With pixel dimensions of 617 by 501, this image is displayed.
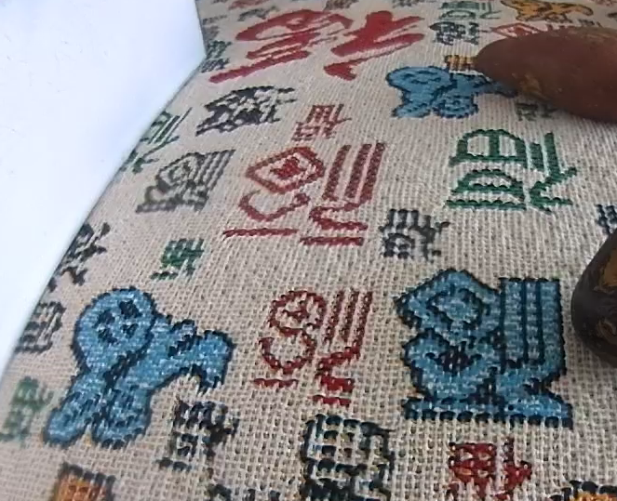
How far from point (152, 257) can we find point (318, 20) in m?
0.236

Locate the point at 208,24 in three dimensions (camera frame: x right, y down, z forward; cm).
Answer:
(-8.3, -17.0, 40.8)

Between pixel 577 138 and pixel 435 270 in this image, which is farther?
pixel 577 138

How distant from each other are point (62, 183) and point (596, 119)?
211 mm

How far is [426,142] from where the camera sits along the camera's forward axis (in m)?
0.218

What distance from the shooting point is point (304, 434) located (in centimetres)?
13.0

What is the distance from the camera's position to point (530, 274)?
0.504ft

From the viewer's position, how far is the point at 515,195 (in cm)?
18.3

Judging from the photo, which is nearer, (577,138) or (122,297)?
(122,297)

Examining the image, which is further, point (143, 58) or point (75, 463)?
point (143, 58)

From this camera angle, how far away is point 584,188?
181mm

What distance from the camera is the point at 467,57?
280 mm

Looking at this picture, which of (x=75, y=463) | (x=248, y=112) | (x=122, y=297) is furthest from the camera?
(x=248, y=112)

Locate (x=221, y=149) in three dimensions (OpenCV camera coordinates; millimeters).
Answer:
(-38, -44, 243)

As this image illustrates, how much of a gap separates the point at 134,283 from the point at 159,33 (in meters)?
0.154

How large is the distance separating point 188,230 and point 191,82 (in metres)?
0.149

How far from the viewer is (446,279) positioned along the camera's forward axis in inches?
6.24

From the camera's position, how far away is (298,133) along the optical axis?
24.1cm

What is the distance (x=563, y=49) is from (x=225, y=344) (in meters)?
0.170

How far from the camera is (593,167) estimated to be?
18.9 cm

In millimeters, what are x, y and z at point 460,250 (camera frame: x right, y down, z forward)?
(44, 0, 166)

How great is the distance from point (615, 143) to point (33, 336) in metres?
0.223

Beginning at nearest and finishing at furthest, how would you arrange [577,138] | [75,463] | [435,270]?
[75,463] < [435,270] < [577,138]
